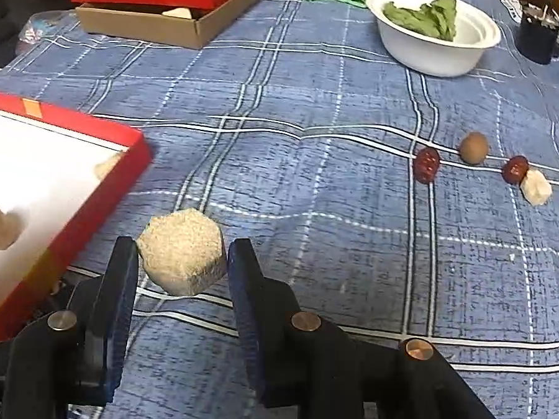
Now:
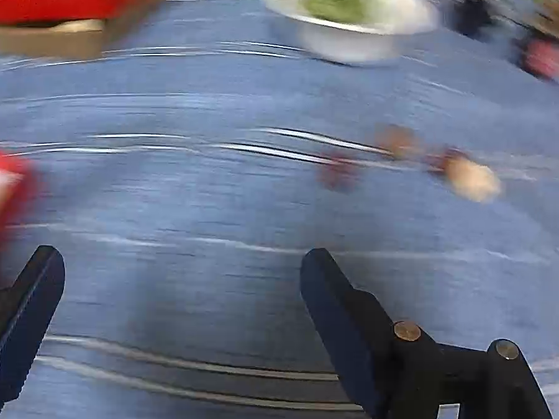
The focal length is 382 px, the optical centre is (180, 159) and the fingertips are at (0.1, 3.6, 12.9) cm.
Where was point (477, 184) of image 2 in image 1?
[537, 190]
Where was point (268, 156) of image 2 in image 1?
[363, 146]
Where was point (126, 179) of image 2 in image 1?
[234, 156]
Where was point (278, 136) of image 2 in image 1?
[371, 131]
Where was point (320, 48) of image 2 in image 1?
[404, 56]
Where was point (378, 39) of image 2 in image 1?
[456, 53]
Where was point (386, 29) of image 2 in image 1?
[463, 45]
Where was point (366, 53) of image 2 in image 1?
[445, 65]
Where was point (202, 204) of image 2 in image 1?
[308, 184]
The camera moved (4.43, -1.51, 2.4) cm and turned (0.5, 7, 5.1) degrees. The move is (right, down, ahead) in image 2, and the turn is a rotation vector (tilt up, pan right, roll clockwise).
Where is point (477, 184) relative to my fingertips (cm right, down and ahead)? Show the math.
Same point in image 1: (537, 190)
Lens distortion: too large to triangulate
Depth by eye ≈ 19.4 cm
Right of the camera ≈ 19.5 cm
Down from the camera ≈ 1.7 cm
Offset = (right, down, depth) - fingertips = (19.5, 1.7, 19.4) - (0.1, 3.6, 12.9) = (19.4, -1.9, 6.5) cm
Between the fingers? no
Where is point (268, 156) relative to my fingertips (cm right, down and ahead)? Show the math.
Same point in image 1: (363, 146)
Lens distortion: too large to triangulate
Depth by eye ≈ 25.1 cm
Right of the camera = (x - centre x) * depth / focal length = (268 - 180) * 25.1 / 382 = 5.8 cm
Down from the camera = (y - centre y) * depth / focal length = (156 - 159) * 25.1 / 382 = -0.2 cm
Offset = (right, down, depth) - fingertips = (5.8, -0.2, 25.1) - (0.1, 3.6, 12.9) = (5.7, -3.8, 12.2) cm
Between the fingers? no
